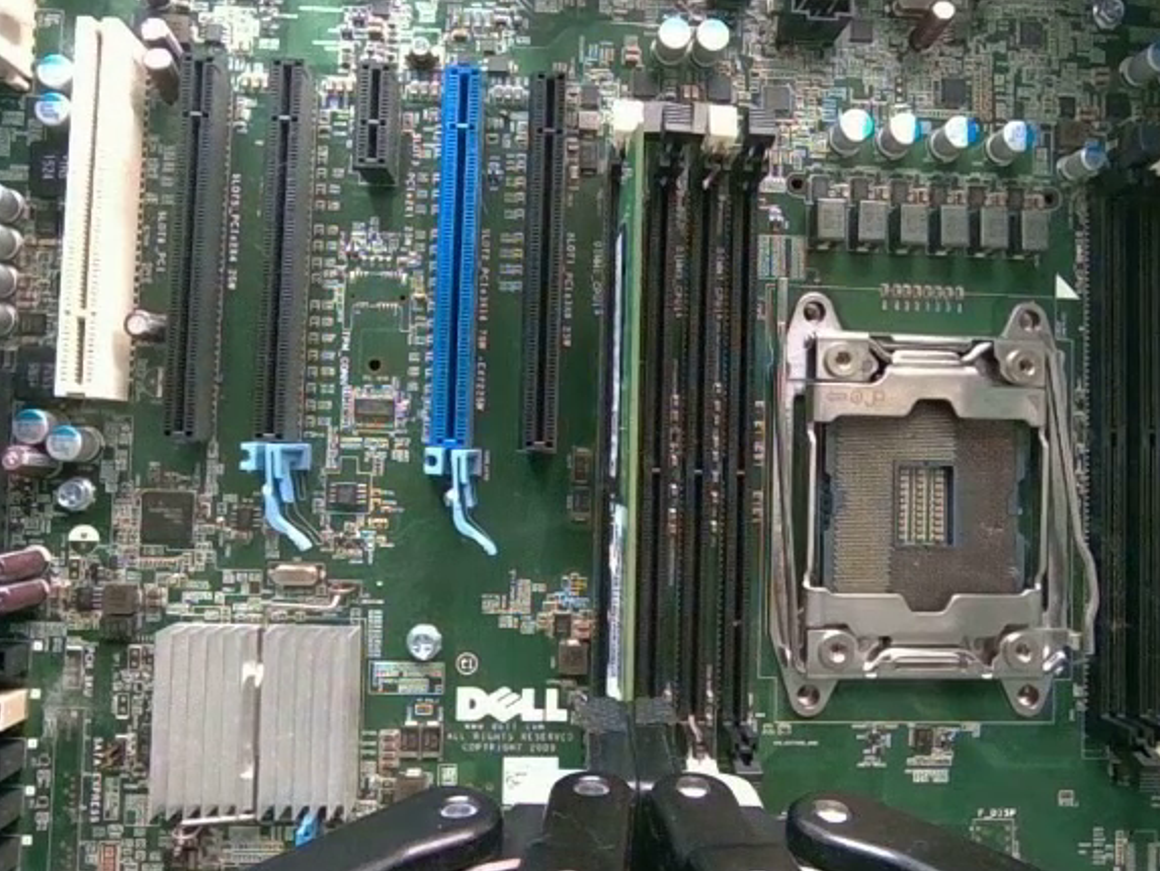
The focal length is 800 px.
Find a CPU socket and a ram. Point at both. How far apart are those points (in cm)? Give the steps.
CPU socket: at (926, 493), depth ≈ 19.6 cm
Ram: at (630, 440), depth ≈ 17.7 cm
Difference across the image ≈ 7.5 cm
Depth difference = 19.6 - 17.7 = 1.9 cm
Total distance = sqrt(difference across the image^2 + depth difference^2) = sqrt(7.5^2 + 1.9^2) = 7.7 cm
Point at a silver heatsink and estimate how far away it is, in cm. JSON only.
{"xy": [256, 720], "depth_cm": 17.9}
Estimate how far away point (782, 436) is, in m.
0.194
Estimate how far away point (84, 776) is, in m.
0.184
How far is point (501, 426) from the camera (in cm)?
19.3
